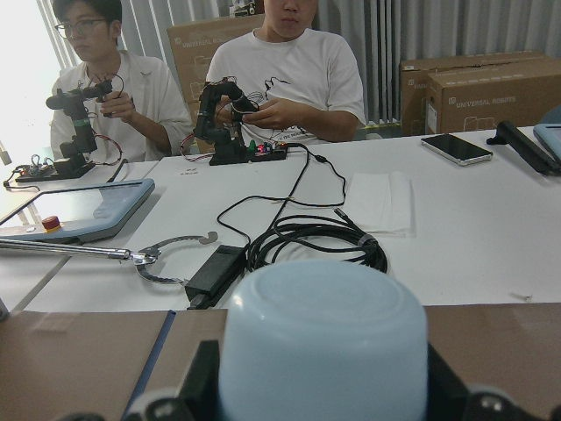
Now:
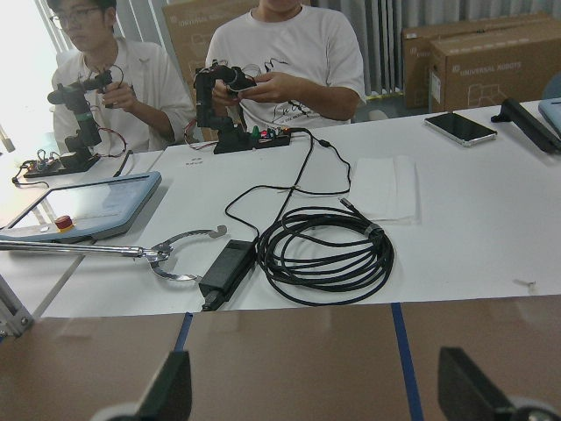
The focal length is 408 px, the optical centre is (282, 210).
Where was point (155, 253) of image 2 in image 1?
[142, 256]
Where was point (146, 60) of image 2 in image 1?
[148, 73]
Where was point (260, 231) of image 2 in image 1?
[252, 239]
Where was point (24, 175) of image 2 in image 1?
[16, 180]
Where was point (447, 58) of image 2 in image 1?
[444, 90]
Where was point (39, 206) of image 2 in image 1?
[28, 207]
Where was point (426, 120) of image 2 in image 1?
[422, 140]
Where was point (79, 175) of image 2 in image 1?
[72, 181]
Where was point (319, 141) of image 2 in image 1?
[315, 157]
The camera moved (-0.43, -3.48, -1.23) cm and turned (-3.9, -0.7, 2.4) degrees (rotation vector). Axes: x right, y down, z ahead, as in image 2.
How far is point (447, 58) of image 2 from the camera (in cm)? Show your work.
Same point in image 1: (444, 90)
Lens distortion: small
Without the rotation = (444, 90) rotated by (3.9, 0.7, -2.4) degrees = (448, 51)
Parallax in y = 51 - 58 = -7 px, too small to triangulate
Depth by eye ~ 228.1 cm
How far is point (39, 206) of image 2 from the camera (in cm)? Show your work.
Same point in image 1: (28, 207)
Lens distortion: small
Without the rotation = (28, 207) rotated by (3.9, 0.7, -2.4) degrees = (34, 190)
Parallax in y = 190 - 206 = -16 px
Pixels from centre = 190 - 210 = -20 px
Depth = (focal length * move down - pixels from centre * move ahead) / parallax = (408 * (-3.48) - (-20) * (-1.23)) / (-16) = (-1419.84 - 24.6) / (-16) = -1444.44 / (-16) = 90.3 cm
